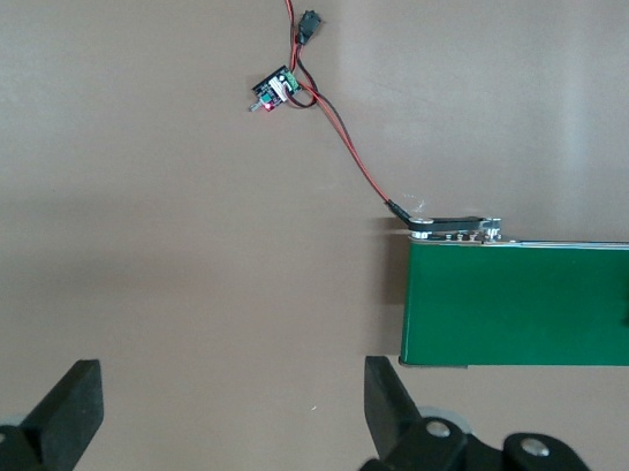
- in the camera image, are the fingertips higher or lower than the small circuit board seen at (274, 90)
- The fingertips are lower in the camera image.
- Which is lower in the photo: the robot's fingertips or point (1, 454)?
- Point (1, 454) is lower in the photo.
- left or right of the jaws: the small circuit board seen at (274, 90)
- Hmm, right.
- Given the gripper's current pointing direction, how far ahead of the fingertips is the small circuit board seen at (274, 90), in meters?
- 0.392 m in the pointing direction.
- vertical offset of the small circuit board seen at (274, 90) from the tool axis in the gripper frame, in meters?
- It's 0.161 m up.
